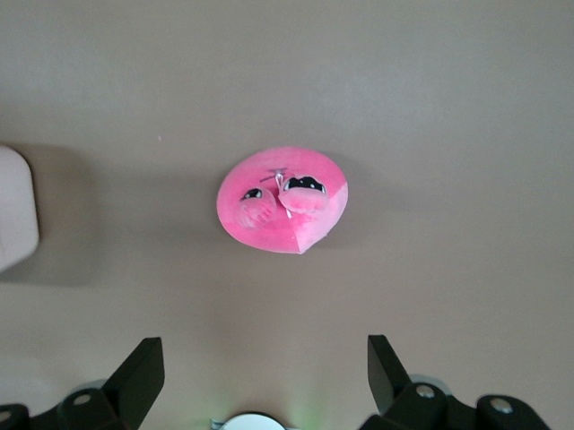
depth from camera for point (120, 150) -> 567 millimeters
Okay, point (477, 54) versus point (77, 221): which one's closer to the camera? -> point (477, 54)
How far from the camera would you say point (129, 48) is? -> 527 millimeters
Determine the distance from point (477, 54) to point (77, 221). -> 697 millimeters
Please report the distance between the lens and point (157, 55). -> 527 millimeters
